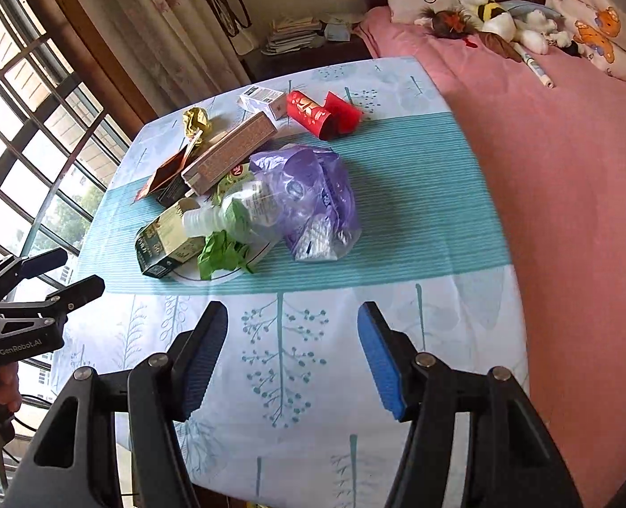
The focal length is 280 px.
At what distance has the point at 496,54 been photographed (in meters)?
0.570

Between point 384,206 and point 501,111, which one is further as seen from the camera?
point 501,111

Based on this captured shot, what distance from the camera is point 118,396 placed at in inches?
2.43

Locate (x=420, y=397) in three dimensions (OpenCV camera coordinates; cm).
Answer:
(3.2, 4.3, 6.9)

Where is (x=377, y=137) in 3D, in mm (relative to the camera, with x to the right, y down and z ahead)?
(85, -148, 323)

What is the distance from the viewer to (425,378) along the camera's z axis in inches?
2.90

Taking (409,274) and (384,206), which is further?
(384,206)

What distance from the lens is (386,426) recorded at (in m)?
0.185

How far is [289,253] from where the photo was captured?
0.915 ft

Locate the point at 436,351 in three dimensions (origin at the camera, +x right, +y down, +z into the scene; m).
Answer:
(0.103, 0.082, 0.202)

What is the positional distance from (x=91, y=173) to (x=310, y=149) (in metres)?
0.812

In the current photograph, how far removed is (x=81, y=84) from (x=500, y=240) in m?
1.118

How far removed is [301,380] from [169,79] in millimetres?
1038

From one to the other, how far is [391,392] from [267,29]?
4.667ft

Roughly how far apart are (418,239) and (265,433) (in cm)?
22.7

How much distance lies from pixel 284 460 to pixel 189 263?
239 millimetres

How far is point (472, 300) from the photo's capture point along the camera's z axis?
0.693 ft

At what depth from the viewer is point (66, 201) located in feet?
1.772

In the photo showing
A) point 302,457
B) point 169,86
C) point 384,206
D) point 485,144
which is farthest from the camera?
point 169,86

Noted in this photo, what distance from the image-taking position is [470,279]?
219 millimetres

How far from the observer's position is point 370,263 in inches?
9.94

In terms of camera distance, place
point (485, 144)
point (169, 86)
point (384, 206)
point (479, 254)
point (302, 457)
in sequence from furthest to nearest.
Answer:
point (169, 86) → point (485, 144) → point (384, 206) → point (479, 254) → point (302, 457)

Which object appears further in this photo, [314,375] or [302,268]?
[302,268]
